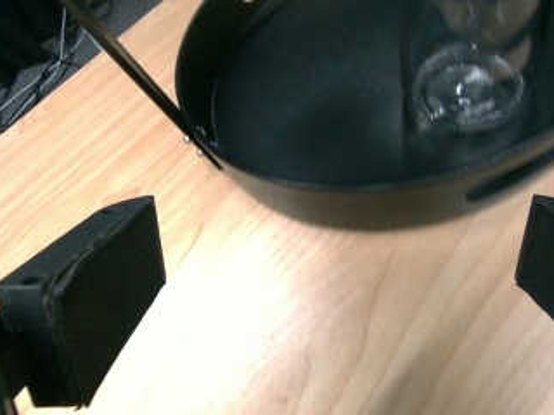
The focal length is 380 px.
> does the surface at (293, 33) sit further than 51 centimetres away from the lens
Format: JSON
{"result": false}
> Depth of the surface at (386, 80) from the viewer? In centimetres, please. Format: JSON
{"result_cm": 22.5}
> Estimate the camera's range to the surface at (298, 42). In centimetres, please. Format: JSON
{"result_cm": 27.1}
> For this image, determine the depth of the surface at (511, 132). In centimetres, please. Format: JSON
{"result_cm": 17.9}
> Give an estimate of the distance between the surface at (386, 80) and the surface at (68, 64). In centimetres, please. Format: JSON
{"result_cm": 182.2}
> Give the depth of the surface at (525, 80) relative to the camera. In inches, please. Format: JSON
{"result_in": 7.4}
